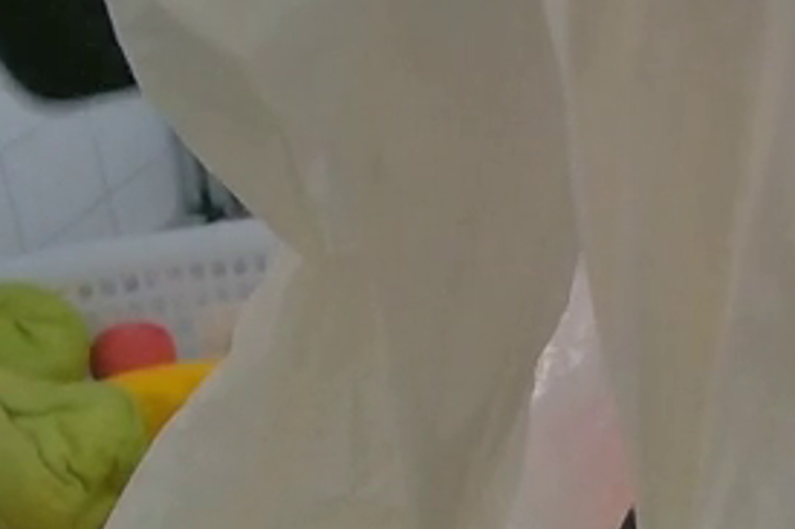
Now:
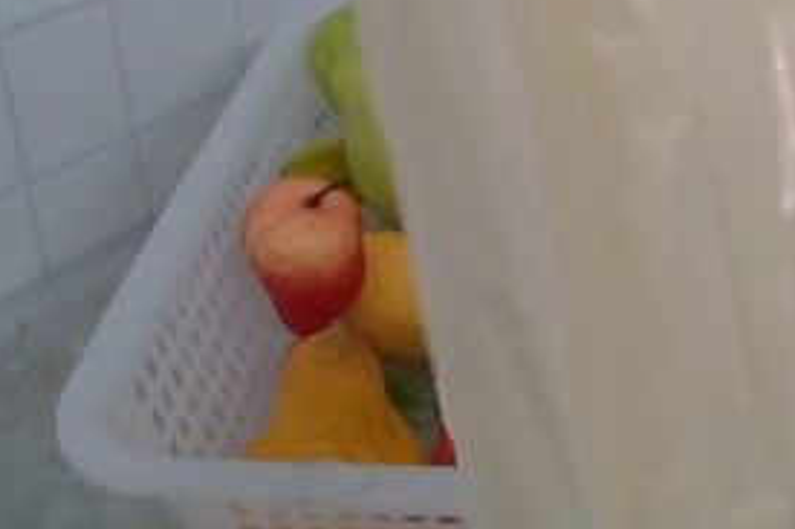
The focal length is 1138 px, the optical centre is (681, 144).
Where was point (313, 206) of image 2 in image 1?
out of view
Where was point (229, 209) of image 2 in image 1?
out of view
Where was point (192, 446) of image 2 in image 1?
out of view
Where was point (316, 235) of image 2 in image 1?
out of view
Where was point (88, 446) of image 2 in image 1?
out of view
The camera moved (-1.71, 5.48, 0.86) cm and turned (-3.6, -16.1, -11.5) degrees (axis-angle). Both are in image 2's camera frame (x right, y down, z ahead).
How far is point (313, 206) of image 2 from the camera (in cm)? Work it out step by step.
In image 1: out of view, so can't triangulate
Depth: about 43.6 cm
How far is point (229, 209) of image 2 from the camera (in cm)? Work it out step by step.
In image 1: out of view, so can't triangulate
Depth: about 44.9 cm
